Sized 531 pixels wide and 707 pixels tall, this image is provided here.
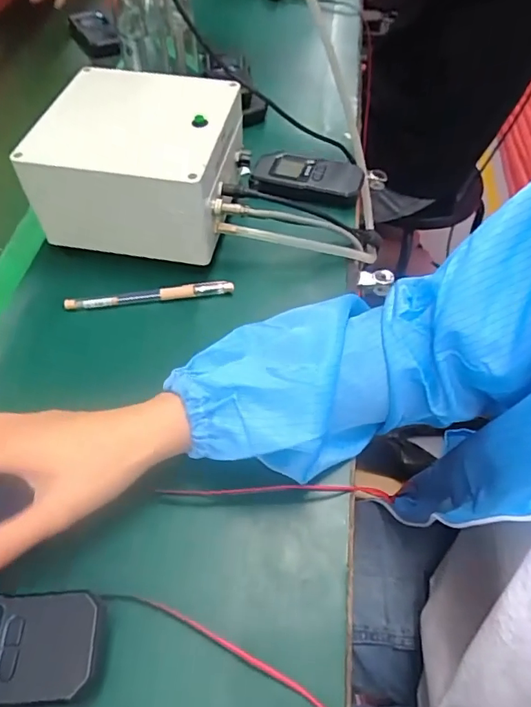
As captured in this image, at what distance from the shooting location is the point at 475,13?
723mm

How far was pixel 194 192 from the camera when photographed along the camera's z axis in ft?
1.285

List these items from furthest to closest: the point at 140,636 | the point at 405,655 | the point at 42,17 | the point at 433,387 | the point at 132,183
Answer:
the point at 42,17 > the point at 405,655 > the point at 132,183 > the point at 433,387 > the point at 140,636

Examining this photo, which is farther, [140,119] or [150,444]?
[140,119]

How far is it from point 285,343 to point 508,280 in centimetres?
15.2

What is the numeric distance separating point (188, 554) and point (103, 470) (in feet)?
0.322

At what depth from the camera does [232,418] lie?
30.6cm

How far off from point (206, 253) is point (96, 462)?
21.8cm

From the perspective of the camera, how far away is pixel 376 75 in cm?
80.7

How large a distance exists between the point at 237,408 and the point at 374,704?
40.7 cm

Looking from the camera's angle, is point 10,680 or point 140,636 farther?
point 140,636

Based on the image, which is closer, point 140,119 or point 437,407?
point 437,407

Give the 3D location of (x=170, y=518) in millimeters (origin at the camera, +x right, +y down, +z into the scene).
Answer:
(-68, 119, 353)

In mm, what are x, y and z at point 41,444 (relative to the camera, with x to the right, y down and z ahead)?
(-137, 56, 301)

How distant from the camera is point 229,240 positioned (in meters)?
0.470

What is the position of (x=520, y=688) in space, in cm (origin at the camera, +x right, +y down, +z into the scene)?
(14.9, 19.6, 28.8)

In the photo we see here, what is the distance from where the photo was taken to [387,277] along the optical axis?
0.468 m

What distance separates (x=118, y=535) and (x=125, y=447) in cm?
8.0

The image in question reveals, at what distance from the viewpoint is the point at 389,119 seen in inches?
35.49

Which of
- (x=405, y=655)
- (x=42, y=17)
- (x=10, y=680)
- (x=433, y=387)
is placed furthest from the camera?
(x=42, y=17)

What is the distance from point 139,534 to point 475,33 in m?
0.859

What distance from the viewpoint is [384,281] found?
46.6 cm

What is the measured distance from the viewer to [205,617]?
338 mm
